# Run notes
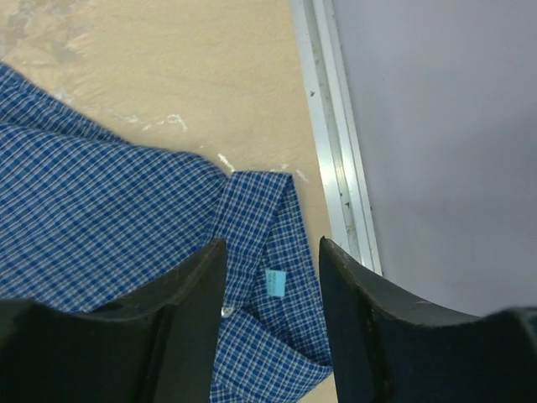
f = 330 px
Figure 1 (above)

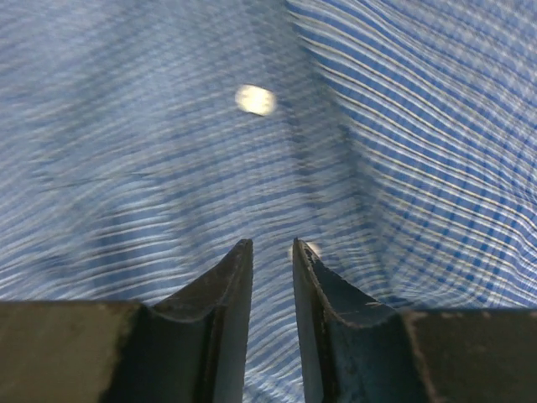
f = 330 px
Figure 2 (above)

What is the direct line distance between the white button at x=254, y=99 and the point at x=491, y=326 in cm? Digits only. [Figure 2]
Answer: 15
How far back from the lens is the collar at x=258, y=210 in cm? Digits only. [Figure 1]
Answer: 25
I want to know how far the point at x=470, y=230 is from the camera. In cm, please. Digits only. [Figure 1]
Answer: 21
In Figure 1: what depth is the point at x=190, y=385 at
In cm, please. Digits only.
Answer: 9
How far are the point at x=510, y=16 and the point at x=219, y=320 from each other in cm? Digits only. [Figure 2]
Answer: 17
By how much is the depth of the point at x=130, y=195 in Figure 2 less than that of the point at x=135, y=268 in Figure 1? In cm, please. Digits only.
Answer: 8
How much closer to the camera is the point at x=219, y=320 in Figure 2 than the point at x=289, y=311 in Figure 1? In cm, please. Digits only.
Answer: 20
